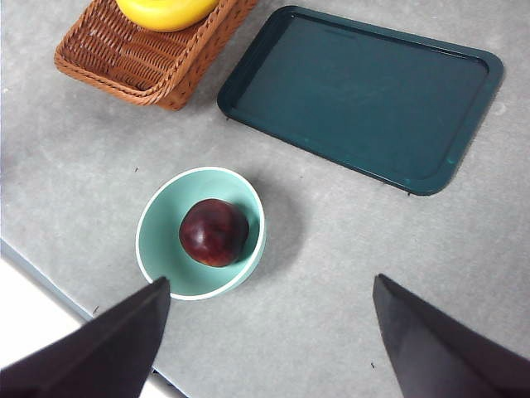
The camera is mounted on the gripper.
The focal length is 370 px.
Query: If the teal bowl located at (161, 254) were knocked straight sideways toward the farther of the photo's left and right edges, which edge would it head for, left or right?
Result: Right.
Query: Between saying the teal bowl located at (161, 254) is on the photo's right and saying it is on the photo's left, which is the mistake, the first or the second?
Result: The first.
